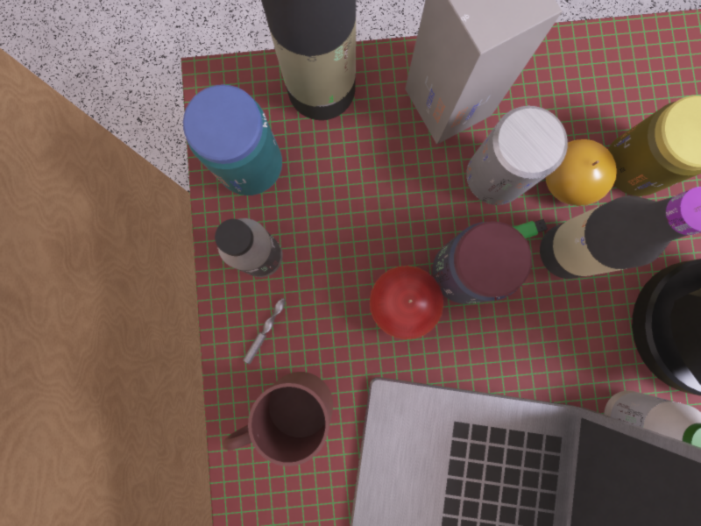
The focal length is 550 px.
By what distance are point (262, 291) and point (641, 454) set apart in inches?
15.15

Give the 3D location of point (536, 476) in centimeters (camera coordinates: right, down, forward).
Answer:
(18.9, 21.7, 55.7)

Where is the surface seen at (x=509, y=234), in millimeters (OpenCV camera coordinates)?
(135, -24, 465)

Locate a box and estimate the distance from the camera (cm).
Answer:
(472, 58), 41.3 cm

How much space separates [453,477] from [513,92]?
1.375 feet

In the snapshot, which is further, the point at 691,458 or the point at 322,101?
the point at 322,101

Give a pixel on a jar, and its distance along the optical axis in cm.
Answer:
(233,139), 47.1 cm

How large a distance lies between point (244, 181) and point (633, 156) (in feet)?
1.257

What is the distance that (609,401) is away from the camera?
1.882 ft

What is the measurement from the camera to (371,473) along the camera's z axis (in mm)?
559

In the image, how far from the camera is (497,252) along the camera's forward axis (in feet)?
1.520

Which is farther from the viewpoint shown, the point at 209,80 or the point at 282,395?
the point at 209,80

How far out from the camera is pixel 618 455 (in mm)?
486

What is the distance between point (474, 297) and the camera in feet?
1.573

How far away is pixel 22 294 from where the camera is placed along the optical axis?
1.898ft

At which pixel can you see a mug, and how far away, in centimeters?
[287,421], 57.2 centimeters

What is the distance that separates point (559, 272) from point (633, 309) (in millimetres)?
93

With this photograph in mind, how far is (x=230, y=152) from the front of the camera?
1.543 feet

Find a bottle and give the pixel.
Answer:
(619, 234)

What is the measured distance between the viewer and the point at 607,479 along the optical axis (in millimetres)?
495

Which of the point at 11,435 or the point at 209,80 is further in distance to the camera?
the point at 209,80
